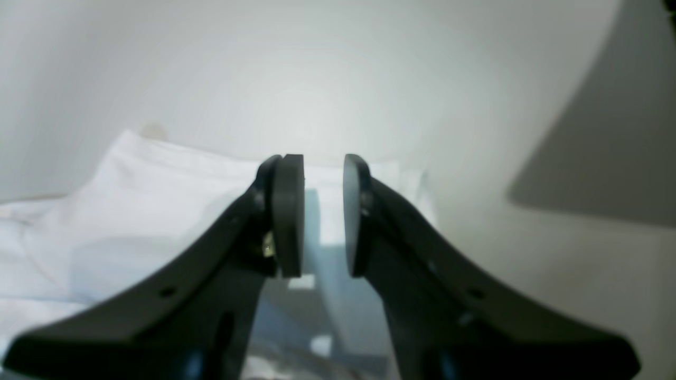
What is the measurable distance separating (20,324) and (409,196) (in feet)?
0.797

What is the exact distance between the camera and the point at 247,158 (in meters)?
0.179

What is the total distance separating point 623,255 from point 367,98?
19.8 centimetres

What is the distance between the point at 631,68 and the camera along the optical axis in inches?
7.87

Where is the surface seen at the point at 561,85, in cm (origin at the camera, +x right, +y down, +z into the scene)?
(15.3, -7.2, 19.6)

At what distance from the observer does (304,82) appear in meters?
0.185

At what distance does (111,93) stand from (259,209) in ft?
0.533

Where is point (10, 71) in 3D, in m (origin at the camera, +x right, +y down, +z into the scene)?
(-0.202, -0.074, 0.175)

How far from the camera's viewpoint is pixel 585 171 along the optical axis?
191 millimetres

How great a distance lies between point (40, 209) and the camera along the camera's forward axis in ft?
0.547

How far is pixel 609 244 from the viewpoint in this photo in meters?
0.188

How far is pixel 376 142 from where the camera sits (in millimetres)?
185

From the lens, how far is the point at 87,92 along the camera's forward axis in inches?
6.96

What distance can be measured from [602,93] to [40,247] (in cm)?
36.5

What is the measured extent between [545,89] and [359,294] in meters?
0.184

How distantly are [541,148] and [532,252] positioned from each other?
0.227 ft

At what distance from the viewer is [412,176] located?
0.605 feet

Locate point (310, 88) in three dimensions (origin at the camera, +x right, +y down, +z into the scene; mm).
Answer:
(-17, -65, 185)
